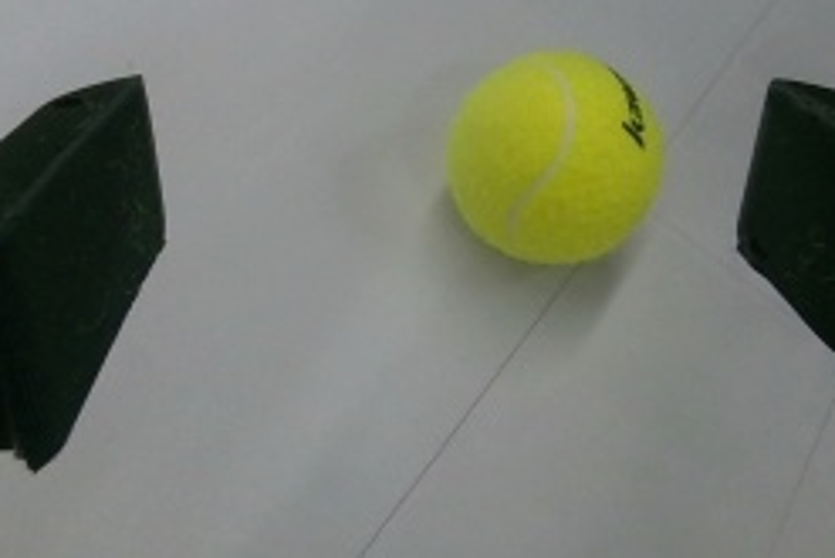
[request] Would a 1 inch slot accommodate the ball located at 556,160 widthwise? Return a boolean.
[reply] False
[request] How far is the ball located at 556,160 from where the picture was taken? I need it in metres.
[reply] Roughly 0.203 metres.
